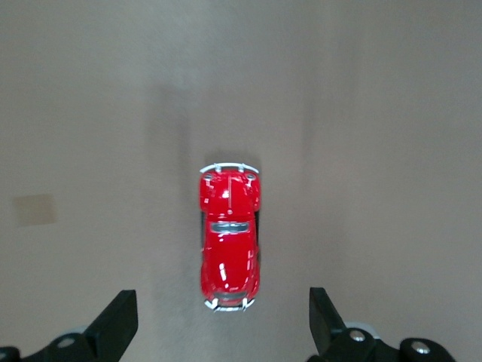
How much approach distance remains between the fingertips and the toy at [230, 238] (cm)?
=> 3.2 cm.
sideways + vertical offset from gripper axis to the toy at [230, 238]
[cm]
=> 0.1 cm right and 2.3 cm up.
